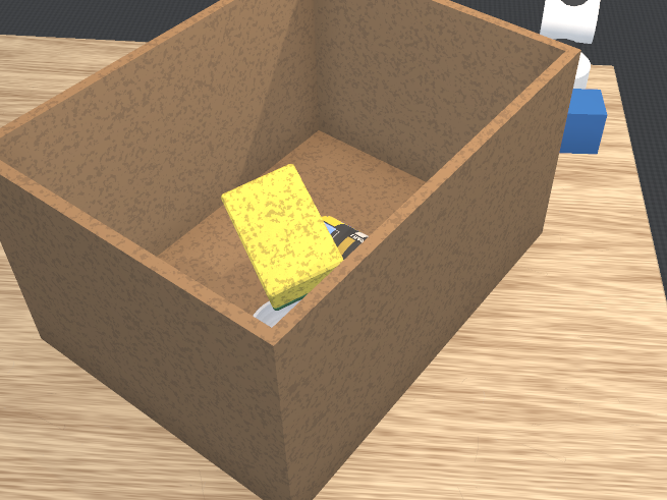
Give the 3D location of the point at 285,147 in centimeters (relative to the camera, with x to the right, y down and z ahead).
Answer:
(-5.3, -11.5, 96.5)

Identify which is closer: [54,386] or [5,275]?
[54,386]

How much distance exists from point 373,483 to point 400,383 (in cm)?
8.7

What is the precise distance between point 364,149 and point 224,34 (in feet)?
0.771

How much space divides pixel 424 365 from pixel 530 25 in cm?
217.9

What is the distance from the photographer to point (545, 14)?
0.981 meters

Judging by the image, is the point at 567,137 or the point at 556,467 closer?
the point at 556,467

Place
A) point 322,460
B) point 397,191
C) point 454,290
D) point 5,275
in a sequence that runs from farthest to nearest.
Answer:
point 397,191
point 5,275
point 454,290
point 322,460

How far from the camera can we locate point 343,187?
0.934 metres

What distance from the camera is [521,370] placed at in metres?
0.763

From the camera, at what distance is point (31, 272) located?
70.9cm

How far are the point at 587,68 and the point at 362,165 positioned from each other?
0.313m

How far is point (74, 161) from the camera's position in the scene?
0.723m

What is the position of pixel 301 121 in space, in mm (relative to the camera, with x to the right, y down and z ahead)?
(-35, -144, 969)

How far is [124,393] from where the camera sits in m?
0.742

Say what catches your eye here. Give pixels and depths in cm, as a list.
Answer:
- sponge [282,234]: 74.2 cm

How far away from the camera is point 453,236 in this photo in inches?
26.59

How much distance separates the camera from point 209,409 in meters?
0.639
